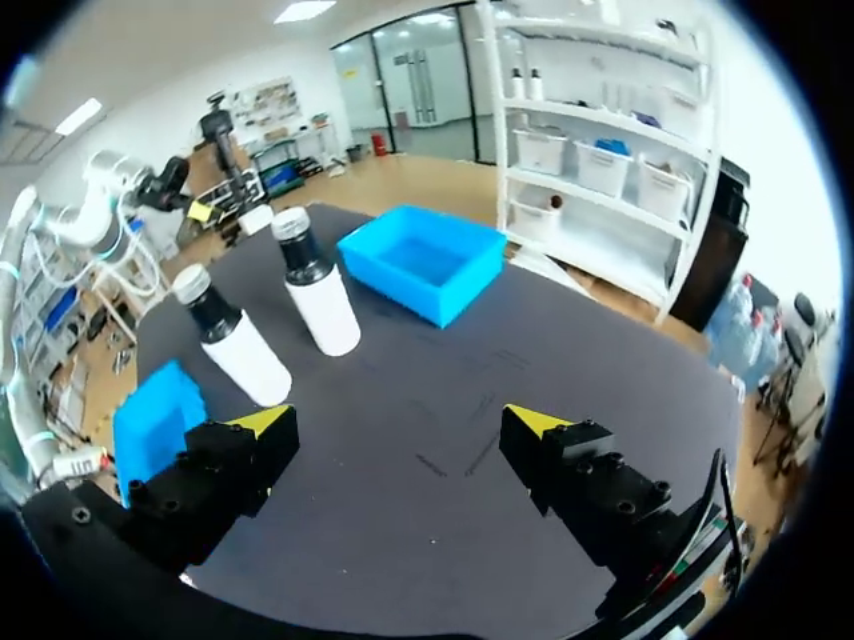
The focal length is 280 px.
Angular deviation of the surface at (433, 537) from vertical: 90°
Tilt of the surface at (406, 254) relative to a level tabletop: 3°
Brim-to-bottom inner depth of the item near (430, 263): 69mm
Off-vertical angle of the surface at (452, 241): 7°
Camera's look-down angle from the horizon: 47°
